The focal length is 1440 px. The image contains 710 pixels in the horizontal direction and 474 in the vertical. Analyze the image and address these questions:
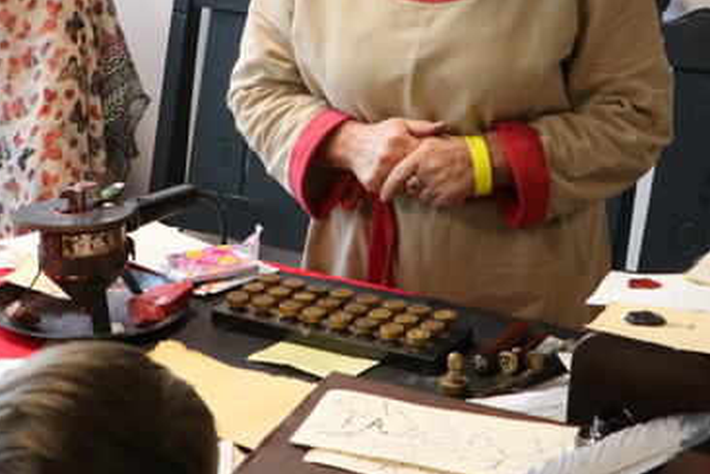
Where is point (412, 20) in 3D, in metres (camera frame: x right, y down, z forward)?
(0.08, -0.30, 2.04)

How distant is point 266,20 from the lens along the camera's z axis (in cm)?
220

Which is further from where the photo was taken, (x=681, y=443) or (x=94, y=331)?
(x=94, y=331)

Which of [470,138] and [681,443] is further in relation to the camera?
[470,138]

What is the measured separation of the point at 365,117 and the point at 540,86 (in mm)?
259

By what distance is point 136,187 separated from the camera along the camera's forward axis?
3.50 m

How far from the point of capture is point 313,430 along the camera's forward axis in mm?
1491

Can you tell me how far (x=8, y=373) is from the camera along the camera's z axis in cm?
89

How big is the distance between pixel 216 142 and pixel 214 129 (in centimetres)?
3

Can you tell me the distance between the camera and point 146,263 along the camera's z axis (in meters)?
2.02

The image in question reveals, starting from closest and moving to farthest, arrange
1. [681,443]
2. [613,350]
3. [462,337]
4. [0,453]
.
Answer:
[0,453]
[681,443]
[613,350]
[462,337]

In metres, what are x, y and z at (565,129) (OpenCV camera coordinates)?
(0.29, -0.15, 2.02)

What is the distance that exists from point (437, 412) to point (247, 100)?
805mm

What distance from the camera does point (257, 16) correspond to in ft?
7.27

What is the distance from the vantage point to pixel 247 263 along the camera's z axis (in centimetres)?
202

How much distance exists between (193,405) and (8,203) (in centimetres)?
229

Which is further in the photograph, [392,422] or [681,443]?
[392,422]

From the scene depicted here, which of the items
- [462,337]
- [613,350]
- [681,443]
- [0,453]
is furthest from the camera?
[462,337]

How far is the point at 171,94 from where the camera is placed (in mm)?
3169

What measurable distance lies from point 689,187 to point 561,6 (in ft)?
2.74

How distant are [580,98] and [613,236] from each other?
0.78m

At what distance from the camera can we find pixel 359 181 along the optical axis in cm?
206

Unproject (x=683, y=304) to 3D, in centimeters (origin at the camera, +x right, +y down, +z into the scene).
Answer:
(34, 7, 156)
